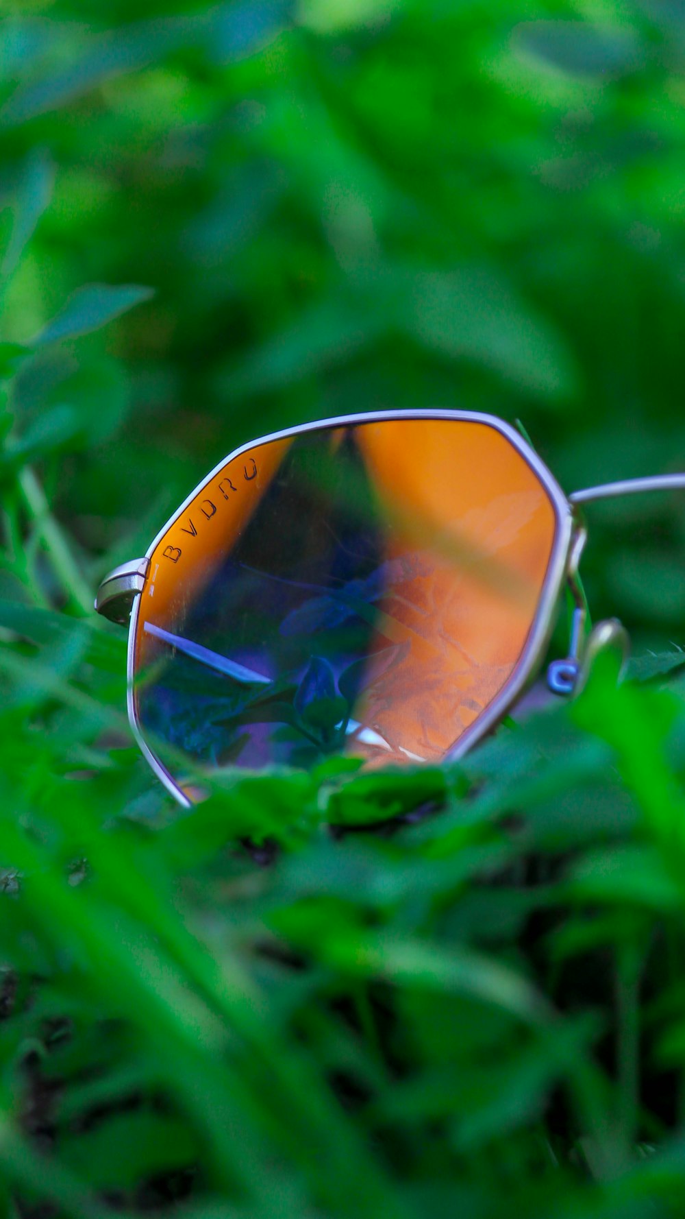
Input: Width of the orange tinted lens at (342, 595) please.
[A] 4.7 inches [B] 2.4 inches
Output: B
